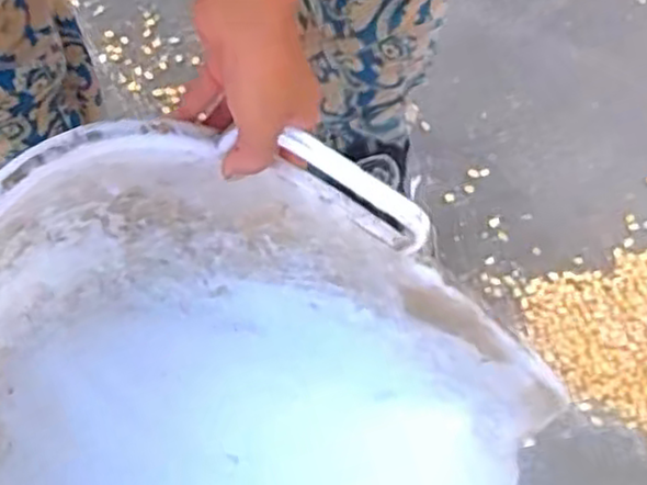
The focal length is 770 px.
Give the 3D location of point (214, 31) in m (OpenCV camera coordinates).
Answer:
(-0.059, -0.108, 0.410)

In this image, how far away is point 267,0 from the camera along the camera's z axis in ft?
1.250

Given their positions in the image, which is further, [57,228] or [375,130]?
[375,130]

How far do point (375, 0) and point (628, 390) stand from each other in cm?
44.6

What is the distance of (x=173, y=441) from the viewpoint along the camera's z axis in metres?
0.559

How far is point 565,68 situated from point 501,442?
53.1cm

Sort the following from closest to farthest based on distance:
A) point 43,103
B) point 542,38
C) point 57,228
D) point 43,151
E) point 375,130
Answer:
point 43,151
point 57,228
point 43,103
point 375,130
point 542,38

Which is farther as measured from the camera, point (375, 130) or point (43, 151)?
point (375, 130)

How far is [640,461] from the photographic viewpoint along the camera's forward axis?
0.739 metres

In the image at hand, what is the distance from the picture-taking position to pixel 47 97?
0.610m

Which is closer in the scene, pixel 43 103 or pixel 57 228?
pixel 57 228

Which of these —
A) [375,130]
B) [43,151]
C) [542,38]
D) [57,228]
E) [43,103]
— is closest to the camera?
[43,151]

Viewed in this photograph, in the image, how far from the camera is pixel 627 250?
832 millimetres

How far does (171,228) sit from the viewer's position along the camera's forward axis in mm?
552

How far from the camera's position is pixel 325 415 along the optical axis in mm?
566

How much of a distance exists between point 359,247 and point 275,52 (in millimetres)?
167

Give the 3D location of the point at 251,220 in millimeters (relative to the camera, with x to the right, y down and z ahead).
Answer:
(-52, -14, 538)

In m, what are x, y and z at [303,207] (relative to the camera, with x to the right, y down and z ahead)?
(-0.016, -0.021, 0.513)

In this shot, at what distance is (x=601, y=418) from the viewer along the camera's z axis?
75.2 cm

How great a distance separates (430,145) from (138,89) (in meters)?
0.336

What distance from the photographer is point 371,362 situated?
1.883 ft

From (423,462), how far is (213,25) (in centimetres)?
33.4

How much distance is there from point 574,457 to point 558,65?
458mm
